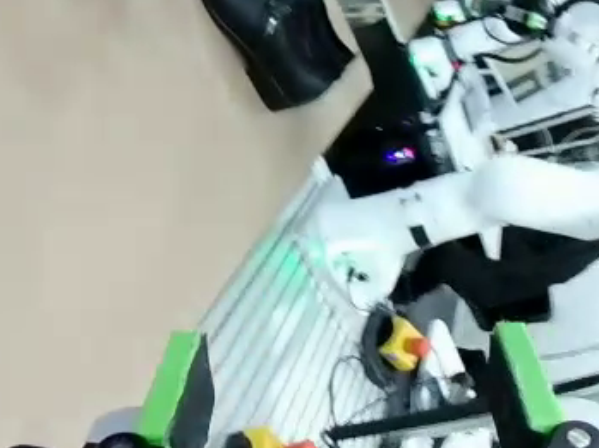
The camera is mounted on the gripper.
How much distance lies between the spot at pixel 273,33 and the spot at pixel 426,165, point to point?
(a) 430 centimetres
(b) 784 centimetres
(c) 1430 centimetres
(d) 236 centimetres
(d) 236 centimetres
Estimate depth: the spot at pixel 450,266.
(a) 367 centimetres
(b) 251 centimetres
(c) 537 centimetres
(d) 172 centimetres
(b) 251 centimetres
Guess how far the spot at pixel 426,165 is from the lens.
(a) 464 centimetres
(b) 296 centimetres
(b) 296 centimetres
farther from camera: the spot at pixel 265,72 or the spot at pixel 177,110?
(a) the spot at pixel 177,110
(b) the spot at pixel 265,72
(b) the spot at pixel 265,72
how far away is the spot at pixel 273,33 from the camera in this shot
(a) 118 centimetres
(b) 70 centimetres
(b) 70 centimetres
